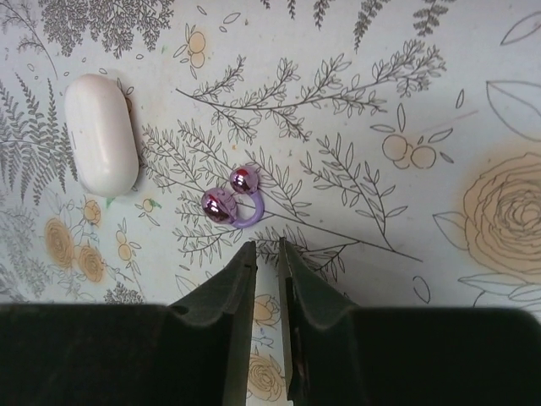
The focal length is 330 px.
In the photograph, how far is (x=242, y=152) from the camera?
0.156 meters

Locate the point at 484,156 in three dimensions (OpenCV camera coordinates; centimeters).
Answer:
(7.1, -1.7, 10.8)

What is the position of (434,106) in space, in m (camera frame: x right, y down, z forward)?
(0.056, -0.034, 0.113)

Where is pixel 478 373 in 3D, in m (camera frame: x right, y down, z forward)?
(0.019, 0.015, 0.030)

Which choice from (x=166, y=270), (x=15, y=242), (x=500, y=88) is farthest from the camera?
(x=15, y=242)

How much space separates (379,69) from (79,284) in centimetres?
25.1

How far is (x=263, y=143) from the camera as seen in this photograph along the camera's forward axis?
5.88 inches

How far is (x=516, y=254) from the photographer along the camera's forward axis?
0.109m

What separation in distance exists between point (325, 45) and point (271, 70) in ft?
0.082

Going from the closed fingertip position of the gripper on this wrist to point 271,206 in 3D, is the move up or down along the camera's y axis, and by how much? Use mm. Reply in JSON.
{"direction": "up", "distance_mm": 19}

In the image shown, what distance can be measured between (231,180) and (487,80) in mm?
102

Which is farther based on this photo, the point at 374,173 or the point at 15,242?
the point at 15,242

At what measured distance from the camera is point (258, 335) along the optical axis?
6.69 inches

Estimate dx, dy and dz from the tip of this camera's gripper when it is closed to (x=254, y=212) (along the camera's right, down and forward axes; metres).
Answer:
(-0.007, -0.016, 0.009)

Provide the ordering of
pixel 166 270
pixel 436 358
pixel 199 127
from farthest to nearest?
pixel 166 270
pixel 199 127
pixel 436 358

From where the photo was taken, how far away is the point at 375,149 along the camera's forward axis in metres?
0.126

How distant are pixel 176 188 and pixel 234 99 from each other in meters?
0.060

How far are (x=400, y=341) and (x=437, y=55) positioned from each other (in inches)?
4.33

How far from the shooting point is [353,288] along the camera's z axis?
140mm

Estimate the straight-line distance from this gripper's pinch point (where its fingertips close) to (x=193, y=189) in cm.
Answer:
5.5

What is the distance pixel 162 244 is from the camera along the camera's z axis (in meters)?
0.195

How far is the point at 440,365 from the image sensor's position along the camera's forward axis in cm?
3.0

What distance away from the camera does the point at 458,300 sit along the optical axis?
0.120 meters

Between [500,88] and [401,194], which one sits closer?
[500,88]

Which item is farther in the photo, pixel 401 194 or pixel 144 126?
pixel 144 126

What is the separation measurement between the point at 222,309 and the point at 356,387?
4.8cm

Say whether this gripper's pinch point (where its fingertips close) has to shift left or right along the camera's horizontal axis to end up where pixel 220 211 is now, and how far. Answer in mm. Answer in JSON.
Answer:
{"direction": "left", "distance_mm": 21}
